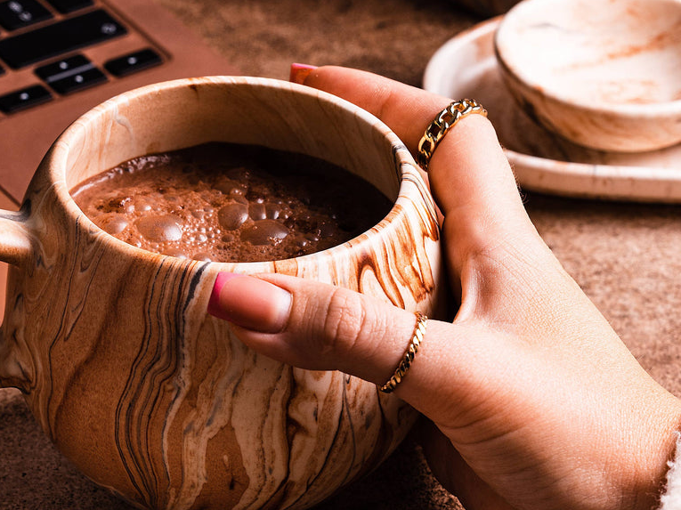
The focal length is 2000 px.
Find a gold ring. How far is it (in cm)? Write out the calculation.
Location: (406, 356)
Opposite edges: (385, 396), (425, 317)
Size in the image = sqrt((425 - 385)^2 + (396 - 317)^2) = 89 px
True size ≈ 1.9 cm
Depth = focal length * true size / size in the image = 2000 * 1.9 / 89 = 42.7 cm
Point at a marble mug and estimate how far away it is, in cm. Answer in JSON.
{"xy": [155, 320], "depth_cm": 41.8}
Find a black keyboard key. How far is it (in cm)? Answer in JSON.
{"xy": [57, 39], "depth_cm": 62.4}
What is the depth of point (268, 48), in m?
0.68
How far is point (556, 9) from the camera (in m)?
0.62
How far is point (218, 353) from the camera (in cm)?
41.8
